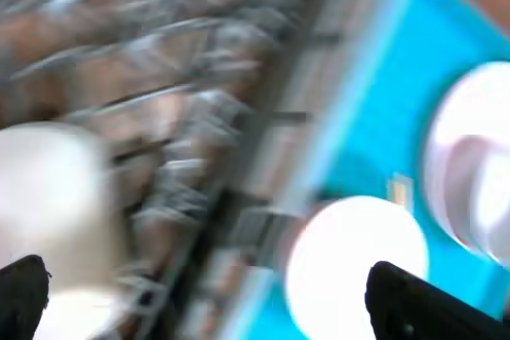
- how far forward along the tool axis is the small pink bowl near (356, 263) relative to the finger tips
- 119 mm
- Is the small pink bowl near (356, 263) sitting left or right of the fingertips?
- Right
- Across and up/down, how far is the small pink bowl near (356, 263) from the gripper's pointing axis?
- Right: 113 mm, down: 110 mm
